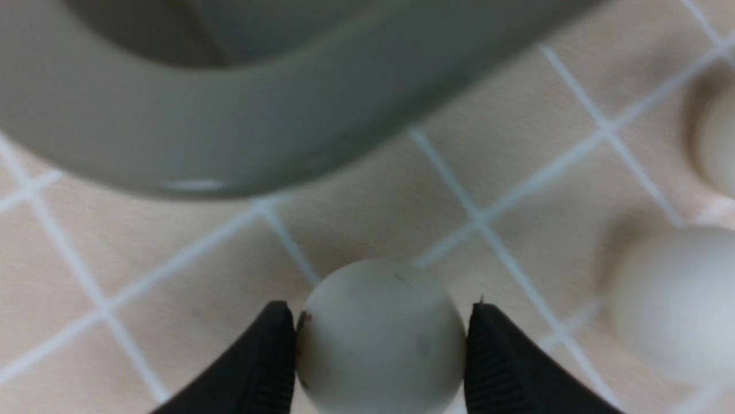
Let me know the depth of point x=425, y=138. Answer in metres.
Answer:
Somewhere near 0.15 m.
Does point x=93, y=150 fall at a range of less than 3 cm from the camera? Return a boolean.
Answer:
false
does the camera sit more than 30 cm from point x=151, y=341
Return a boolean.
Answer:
false
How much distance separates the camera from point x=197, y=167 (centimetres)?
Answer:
Its depth is about 5 cm.
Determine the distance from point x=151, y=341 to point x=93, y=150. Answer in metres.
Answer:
Best guess: 0.09 m.
